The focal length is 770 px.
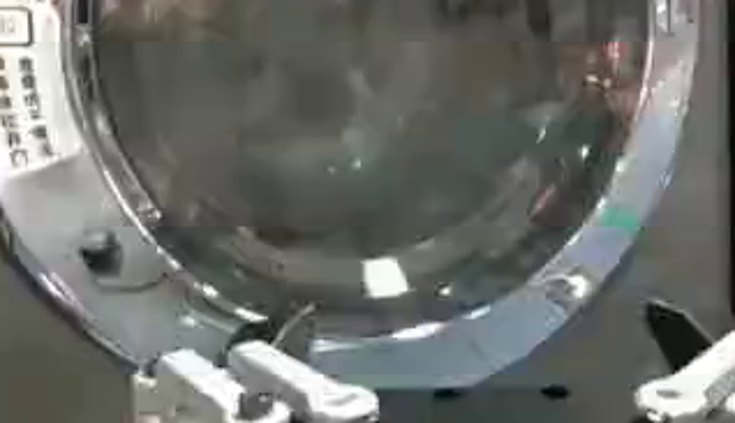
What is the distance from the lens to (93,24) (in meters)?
0.474

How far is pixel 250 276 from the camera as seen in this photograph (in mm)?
559

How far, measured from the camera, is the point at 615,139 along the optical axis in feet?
1.998

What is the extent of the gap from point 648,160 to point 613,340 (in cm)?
17.5

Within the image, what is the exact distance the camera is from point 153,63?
0.516 m

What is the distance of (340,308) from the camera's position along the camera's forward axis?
0.587 meters

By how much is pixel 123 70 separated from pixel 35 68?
61mm

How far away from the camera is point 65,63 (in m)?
0.455

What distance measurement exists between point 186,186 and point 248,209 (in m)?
0.051

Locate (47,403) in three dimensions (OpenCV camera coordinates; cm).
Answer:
(-21.0, 12.6, 54.7)

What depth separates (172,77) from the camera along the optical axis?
52.6 cm

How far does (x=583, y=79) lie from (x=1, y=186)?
0.425 meters

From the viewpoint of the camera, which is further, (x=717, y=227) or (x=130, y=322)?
(x=717, y=227)

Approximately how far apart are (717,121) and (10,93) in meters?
0.588

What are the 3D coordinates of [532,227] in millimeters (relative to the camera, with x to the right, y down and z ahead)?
(137, 13, 623)

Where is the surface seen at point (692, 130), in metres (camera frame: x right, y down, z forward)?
(0.304, -0.075, 0.681)

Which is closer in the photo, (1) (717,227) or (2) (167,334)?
(2) (167,334)

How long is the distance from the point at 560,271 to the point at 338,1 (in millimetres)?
276

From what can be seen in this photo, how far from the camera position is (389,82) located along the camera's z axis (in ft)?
1.916

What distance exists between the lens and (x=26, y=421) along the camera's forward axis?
547 millimetres

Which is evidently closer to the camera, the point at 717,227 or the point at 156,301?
the point at 156,301
